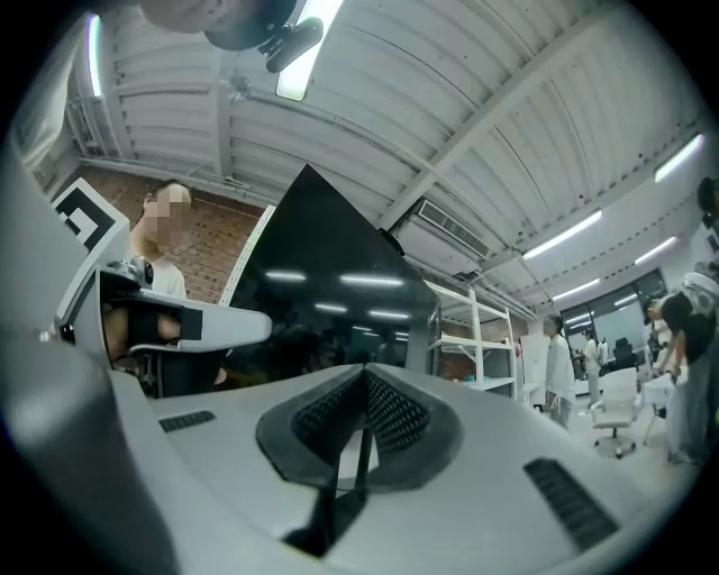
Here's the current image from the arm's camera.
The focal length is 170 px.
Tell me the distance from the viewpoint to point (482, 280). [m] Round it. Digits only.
2.50
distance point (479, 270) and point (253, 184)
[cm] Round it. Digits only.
346
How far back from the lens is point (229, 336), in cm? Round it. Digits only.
9
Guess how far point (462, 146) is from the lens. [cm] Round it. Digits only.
101
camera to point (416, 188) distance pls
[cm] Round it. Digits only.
144
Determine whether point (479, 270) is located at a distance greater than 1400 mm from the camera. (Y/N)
Y
